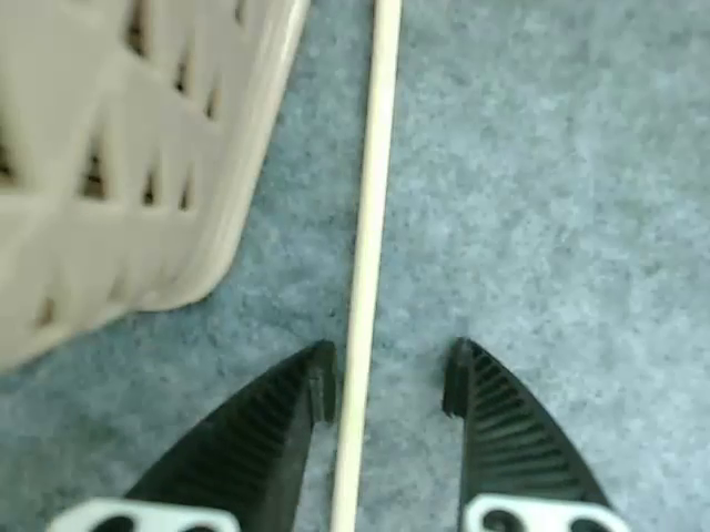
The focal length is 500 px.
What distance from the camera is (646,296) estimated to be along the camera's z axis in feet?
0.375

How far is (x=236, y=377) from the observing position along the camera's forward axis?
112mm

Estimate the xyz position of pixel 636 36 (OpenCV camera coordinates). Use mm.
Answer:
(57, -49, 106)

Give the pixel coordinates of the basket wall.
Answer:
[133, 166]

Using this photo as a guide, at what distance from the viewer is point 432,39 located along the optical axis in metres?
0.104

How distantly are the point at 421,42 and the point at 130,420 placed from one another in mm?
103

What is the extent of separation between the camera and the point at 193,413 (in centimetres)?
11.3

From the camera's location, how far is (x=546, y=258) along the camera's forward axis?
0.112 metres

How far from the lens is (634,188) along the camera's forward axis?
0.111 meters

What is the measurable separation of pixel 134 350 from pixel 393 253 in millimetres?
60

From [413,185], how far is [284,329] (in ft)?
0.140

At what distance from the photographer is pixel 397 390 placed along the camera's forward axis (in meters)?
0.114

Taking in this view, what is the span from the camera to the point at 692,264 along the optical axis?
114 mm

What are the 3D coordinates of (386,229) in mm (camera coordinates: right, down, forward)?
(4, -8, 109)

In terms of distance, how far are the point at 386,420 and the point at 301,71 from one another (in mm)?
79
